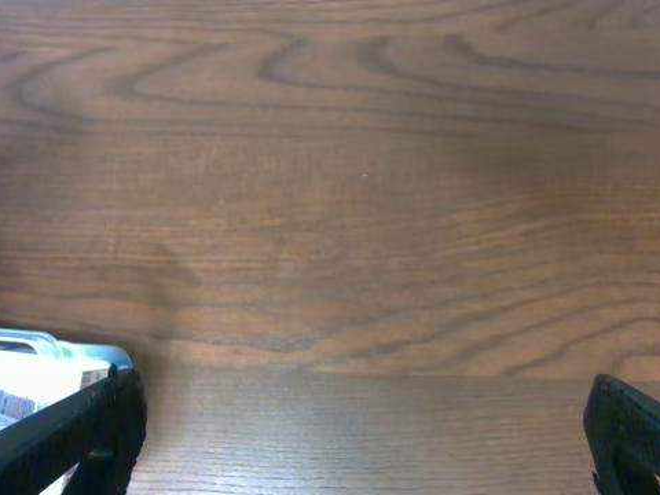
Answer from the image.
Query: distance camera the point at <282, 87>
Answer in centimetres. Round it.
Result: roughly 40 cm
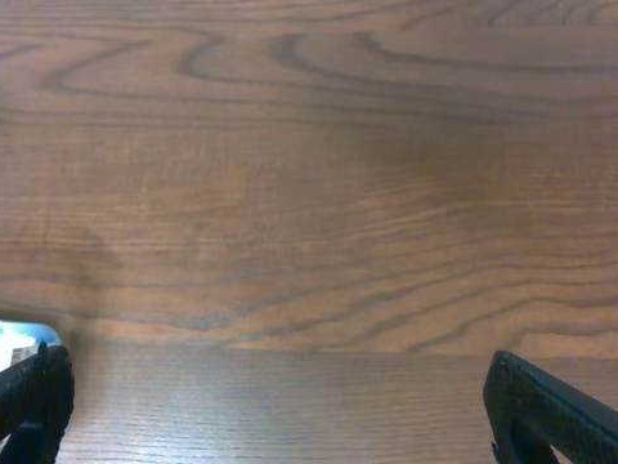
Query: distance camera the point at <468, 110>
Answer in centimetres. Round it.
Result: roughly 37 cm
